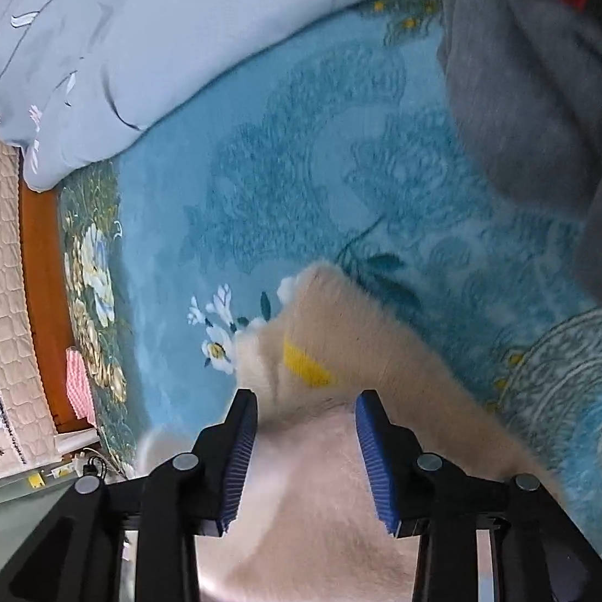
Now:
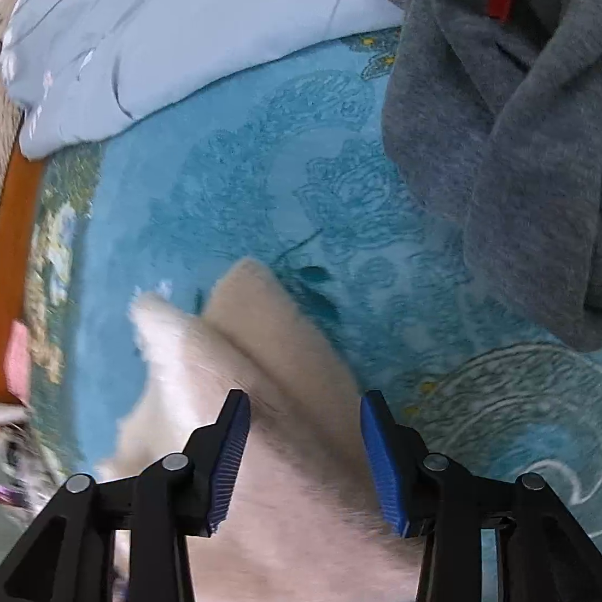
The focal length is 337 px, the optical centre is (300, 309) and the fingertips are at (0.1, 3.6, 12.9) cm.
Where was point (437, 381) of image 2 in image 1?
[523, 352]
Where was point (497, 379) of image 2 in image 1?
[578, 344]
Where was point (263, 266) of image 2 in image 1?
[334, 268]
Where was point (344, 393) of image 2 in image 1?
[434, 379]
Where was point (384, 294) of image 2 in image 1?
[461, 275]
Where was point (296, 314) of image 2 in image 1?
[376, 312]
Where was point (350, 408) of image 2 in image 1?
[446, 393]
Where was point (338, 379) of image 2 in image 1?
[429, 366]
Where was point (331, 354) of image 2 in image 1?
[415, 342]
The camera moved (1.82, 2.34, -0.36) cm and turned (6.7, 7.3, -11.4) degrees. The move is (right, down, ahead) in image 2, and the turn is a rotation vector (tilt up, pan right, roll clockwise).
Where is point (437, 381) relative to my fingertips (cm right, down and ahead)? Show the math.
In image 1: (523, 352)
Lens distortion: too large to triangulate
Depth ~ 15.1 cm
Right of the camera ~ 6.6 cm
Down from the camera ~ 3.5 cm
Offset = (right, down, depth) - fingertips = (6.6, 3.5, 15.1) - (0.1, 3.6, 12.9) = (6.5, -0.1, 2.2) cm
Would the fingertips close on that exact spot? no
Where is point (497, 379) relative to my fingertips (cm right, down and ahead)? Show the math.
In image 1: (578, 344)
Lens distortion: too large to triangulate
Depth ~ 13.4 cm
Right of the camera ~ 9.1 cm
Down from the camera ~ 3.2 cm
Offset = (right, down, depth) - fingertips = (9.1, 3.2, 13.4) - (0.1, 3.6, 12.9) = (9.0, -0.4, 0.5) cm
Would the fingertips close on that exact spot? no
